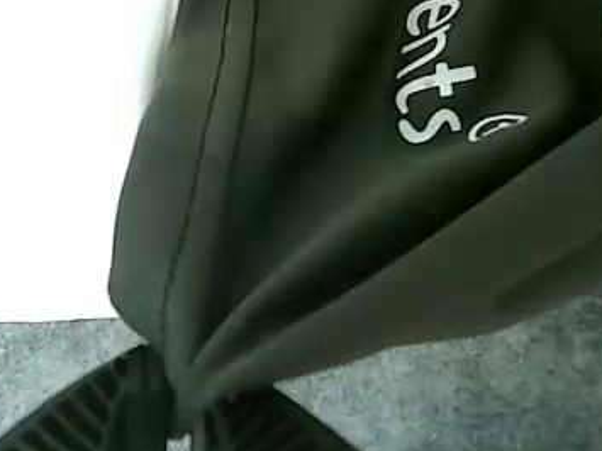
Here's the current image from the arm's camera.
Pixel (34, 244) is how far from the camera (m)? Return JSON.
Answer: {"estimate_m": 0.156}
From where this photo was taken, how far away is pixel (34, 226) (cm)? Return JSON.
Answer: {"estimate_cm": 15.5}
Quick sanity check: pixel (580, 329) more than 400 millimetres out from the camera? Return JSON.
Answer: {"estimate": false}
